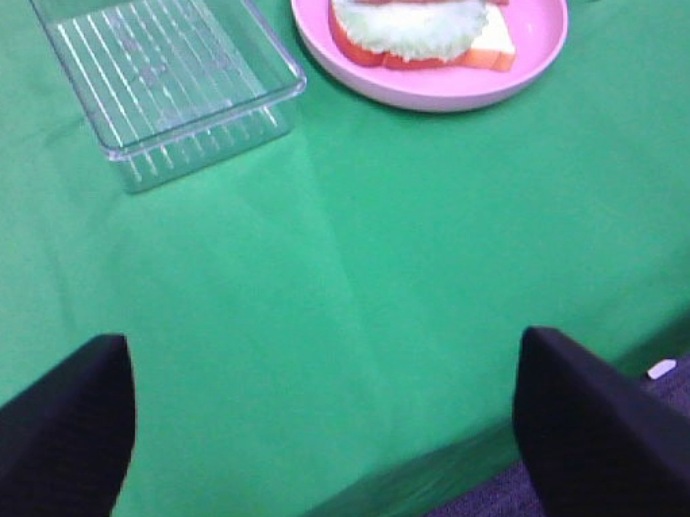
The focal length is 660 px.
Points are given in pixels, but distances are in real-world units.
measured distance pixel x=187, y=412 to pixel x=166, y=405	0.011 meters.
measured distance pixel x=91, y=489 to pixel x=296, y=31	0.452 meters.
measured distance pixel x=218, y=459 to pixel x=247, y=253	0.120 meters.
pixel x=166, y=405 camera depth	0.356 meters.
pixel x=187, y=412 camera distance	0.355 meters.
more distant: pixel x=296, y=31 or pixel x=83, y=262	Pixel x=296, y=31.
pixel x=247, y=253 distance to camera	0.406 meters.
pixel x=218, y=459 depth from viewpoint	0.346 meters.
